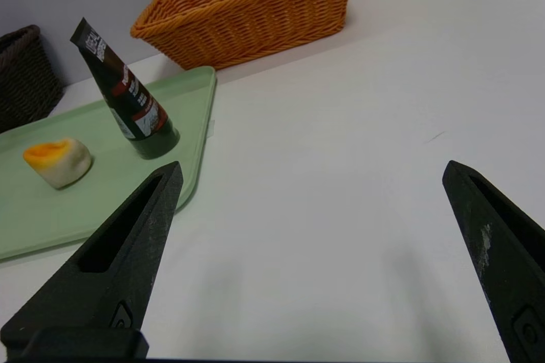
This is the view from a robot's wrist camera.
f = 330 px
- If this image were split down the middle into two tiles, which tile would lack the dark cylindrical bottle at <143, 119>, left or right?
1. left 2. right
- 2. right
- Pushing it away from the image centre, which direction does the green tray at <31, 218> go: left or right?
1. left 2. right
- 1. left
